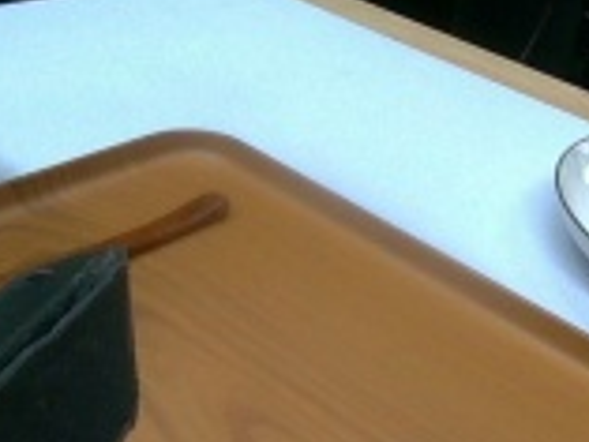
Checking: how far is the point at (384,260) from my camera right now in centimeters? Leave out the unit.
36.5

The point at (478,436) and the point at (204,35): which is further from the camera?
point at (204,35)

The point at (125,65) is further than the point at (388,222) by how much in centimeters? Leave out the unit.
16.1

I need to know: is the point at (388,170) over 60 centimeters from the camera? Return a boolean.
false

